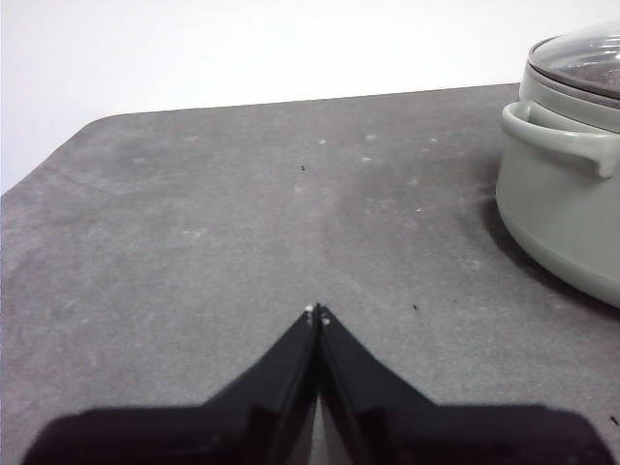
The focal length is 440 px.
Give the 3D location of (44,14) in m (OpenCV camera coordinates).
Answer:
(-0.418, -0.336, 0.672)

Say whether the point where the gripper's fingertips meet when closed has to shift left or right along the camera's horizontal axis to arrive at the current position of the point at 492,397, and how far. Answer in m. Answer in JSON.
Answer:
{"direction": "right", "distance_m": 0.096}

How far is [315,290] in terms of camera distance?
1.076 feet

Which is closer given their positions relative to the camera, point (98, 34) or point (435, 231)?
point (435, 231)

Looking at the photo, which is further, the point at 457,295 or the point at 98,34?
the point at 98,34

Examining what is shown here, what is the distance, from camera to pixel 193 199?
469mm

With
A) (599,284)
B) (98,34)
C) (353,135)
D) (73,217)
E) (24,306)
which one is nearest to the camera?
(599,284)

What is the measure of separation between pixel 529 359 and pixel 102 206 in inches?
16.64

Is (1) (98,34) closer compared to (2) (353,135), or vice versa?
(2) (353,135)

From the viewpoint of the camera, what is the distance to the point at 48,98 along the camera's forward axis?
73.2cm

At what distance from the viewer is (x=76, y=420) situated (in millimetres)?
55

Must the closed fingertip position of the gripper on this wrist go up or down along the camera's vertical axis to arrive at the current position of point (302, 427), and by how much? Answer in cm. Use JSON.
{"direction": "down", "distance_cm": 1.8}

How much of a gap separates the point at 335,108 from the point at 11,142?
557mm

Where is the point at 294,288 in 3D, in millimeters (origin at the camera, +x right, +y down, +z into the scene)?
(-17, 42, 331)

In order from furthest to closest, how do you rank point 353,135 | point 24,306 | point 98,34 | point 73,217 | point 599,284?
point 98,34, point 353,135, point 73,217, point 24,306, point 599,284

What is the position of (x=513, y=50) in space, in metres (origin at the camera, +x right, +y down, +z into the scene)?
(0.327, -0.303, 0.735)

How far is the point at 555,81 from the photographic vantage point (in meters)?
0.27

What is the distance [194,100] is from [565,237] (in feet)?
2.10

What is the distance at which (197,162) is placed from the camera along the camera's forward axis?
0.55 metres

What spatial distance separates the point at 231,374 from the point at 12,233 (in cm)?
31.0

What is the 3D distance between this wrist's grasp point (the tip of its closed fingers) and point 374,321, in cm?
17.1

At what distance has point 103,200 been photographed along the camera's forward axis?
0.48m

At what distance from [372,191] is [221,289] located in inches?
7.79

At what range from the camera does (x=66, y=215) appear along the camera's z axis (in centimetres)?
45.8

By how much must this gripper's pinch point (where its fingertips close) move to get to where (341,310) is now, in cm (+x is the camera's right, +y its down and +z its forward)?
(1.7, 2.7, 17.5)

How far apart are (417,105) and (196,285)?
494 millimetres

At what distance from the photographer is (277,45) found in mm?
713
